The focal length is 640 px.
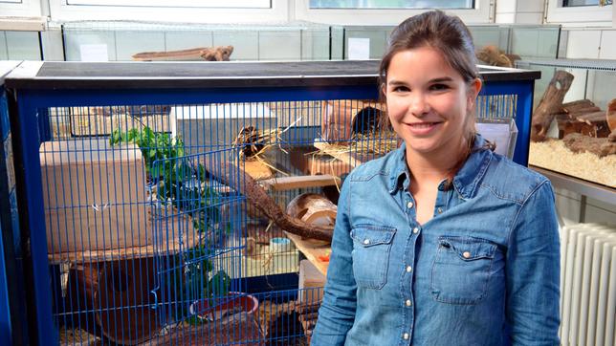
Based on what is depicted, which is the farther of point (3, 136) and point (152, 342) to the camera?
point (152, 342)

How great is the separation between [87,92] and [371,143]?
3.14 feet

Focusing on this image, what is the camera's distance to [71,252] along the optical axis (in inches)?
70.9

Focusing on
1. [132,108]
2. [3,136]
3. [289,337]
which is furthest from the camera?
[289,337]

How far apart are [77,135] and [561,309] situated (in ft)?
6.70

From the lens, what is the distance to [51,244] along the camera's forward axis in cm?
177

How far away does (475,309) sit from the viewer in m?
1.06

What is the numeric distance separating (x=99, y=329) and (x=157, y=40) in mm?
1863

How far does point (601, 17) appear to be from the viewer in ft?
10.6

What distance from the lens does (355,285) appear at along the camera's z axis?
1236 millimetres

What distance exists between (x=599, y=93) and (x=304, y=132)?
128 cm

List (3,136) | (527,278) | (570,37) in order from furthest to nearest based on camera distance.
(570,37), (3,136), (527,278)

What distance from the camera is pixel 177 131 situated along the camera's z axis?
2.08 m

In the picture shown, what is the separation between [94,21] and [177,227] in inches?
76.6

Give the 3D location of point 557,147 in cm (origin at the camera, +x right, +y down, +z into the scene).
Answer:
(107, -11, 276)

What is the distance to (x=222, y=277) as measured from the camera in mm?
2059

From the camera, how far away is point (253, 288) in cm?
281

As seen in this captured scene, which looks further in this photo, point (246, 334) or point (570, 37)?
point (570, 37)

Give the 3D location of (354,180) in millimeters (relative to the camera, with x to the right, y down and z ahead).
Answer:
(89, 14, 1229)

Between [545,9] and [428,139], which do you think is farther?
[545,9]

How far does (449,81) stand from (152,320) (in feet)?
5.00

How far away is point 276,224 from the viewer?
6.95ft

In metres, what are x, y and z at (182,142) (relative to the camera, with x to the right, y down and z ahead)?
(-0.38, -0.09, 1.93)
